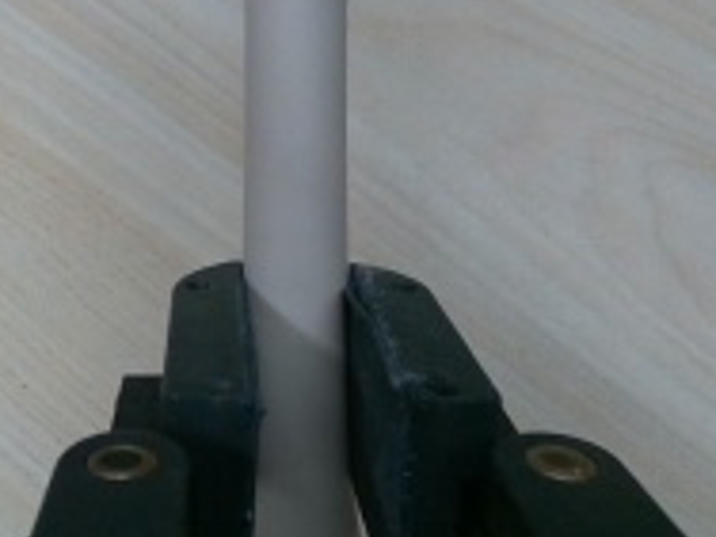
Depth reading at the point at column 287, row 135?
9.2 cm
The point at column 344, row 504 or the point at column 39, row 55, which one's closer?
the point at column 344, row 504
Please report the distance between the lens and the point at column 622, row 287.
17.1 cm
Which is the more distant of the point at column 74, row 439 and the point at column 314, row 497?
the point at column 74, row 439
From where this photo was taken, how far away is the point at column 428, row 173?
17.2 cm
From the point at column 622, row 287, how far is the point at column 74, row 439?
11.0 cm
